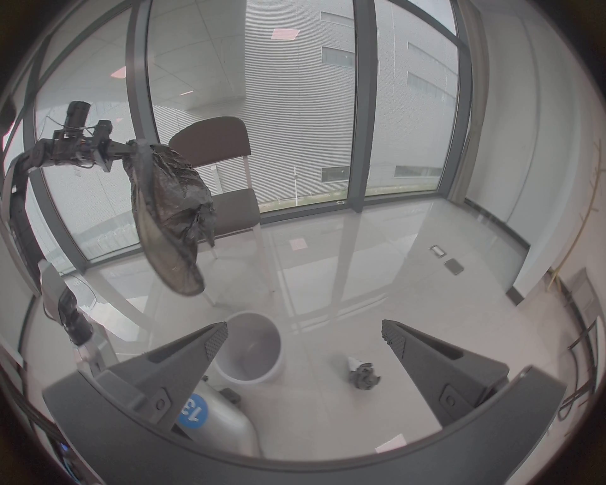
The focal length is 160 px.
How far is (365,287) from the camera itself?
83.3 cm

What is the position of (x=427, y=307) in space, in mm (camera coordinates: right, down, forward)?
(657, 343, 696)

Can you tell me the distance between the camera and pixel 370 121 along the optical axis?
947mm

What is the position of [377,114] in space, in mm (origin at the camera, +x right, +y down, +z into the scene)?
(608, -1043, 1044)

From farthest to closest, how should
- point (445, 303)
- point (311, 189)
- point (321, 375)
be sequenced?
1. point (311, 189)
2. point (445, 303)
3. point (321, 375)

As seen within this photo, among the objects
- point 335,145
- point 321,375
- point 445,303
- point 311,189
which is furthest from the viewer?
point 311,189

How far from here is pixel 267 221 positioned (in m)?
1.31

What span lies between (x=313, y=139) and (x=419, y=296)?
125.4 cm

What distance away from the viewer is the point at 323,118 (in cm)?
102.0

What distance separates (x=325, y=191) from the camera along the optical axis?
1.40 m

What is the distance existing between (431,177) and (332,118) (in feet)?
4.98

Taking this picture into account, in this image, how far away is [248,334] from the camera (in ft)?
1.89

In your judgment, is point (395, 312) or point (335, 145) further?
point (335, 145)

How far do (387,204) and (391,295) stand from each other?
112.9 centimetres

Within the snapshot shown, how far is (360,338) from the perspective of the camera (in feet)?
2.05

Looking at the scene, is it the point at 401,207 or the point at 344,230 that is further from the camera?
the point at 401,207

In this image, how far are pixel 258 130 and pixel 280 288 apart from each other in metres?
1.03

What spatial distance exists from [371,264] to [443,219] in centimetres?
115.8

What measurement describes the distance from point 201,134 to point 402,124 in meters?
1.59

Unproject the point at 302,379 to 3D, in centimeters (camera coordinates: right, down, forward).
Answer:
(-0.3, 52.1, 51.2)

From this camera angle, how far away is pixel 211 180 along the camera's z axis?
3.418ft

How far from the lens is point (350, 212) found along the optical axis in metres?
1.45

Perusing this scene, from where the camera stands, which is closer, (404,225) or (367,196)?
(404,225)
